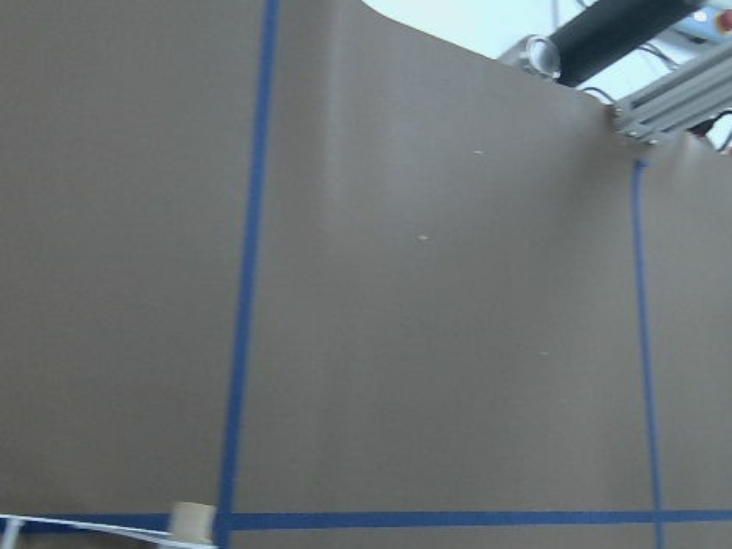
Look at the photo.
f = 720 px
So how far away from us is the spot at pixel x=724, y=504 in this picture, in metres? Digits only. 0.677
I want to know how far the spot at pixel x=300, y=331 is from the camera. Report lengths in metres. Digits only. 0.498
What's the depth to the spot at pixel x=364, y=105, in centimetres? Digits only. 57.3
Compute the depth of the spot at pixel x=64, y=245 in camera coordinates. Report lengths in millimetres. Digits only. 436
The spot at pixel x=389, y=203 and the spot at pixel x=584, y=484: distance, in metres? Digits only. 0.285
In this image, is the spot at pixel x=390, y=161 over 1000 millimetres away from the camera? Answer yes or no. No
